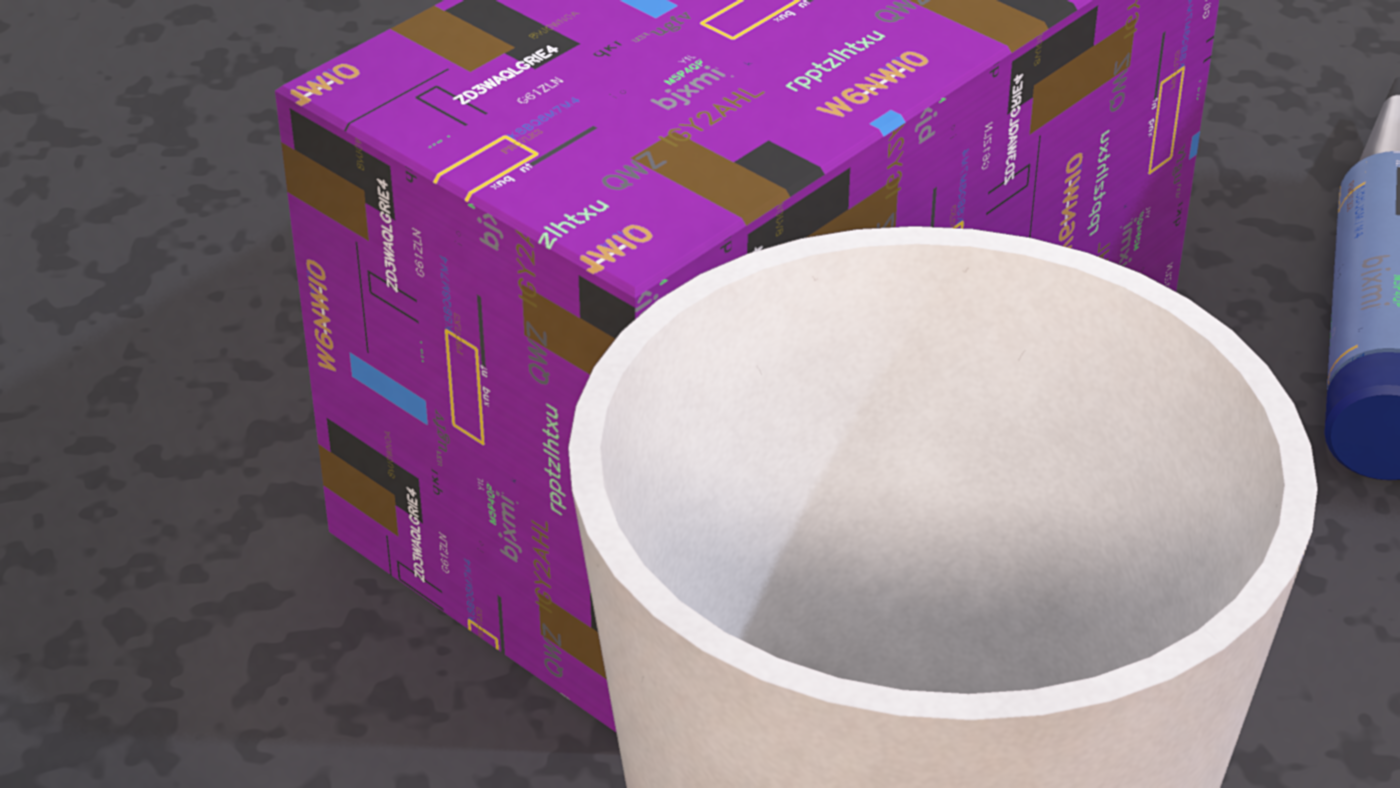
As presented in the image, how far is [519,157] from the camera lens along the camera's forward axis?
33.1 cm

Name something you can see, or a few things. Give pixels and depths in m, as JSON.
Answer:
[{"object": "box", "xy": [641, 181], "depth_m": 0.327}]

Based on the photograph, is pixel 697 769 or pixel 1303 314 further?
pixel 1303 314

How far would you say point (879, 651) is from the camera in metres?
0.31

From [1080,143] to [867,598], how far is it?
0.330ft

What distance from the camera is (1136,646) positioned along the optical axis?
0.29 meters

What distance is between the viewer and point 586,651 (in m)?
0.36

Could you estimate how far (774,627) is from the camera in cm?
30.2

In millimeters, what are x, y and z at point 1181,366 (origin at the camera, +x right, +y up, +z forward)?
(50, 3, 271)

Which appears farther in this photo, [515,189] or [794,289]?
[515,189]

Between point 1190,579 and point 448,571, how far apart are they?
0.431ft

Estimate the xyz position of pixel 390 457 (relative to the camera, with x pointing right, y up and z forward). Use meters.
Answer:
(-0.044, -0.009, 0.370)

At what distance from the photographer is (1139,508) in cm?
28.3

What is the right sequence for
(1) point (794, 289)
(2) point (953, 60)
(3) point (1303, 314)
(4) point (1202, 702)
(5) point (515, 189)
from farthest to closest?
(3) point (1303, 314) → (2) point (953, 60) → (5) point (515, 189) → (1) point (794, 289) → (4) point (1202, 702)

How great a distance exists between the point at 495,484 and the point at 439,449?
0.036 ft

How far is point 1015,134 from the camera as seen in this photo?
0.36m

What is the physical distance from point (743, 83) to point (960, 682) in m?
0.09

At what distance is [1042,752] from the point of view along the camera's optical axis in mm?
231
